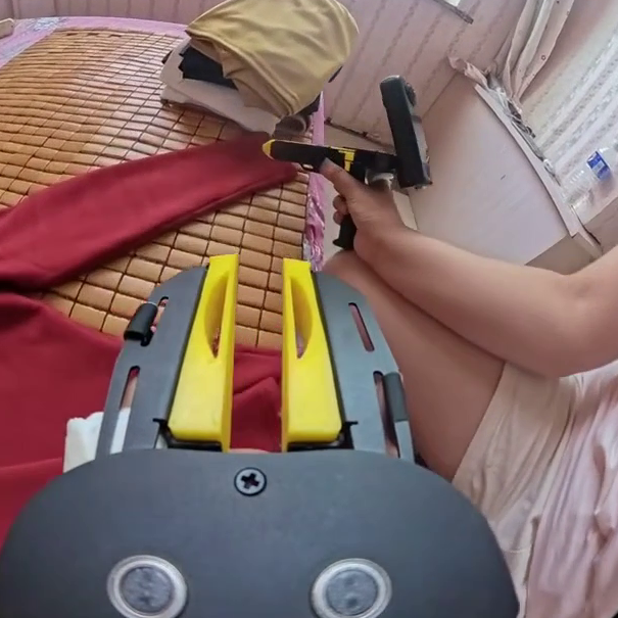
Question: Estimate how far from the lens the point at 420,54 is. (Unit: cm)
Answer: 101.9 cm

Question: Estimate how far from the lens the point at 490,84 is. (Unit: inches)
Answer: 38.5 in

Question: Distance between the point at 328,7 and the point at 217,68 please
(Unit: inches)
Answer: 10.2 in

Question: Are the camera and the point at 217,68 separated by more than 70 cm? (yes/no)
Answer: no

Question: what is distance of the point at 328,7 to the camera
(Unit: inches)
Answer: 13.1 in

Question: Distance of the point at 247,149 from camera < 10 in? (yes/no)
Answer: no

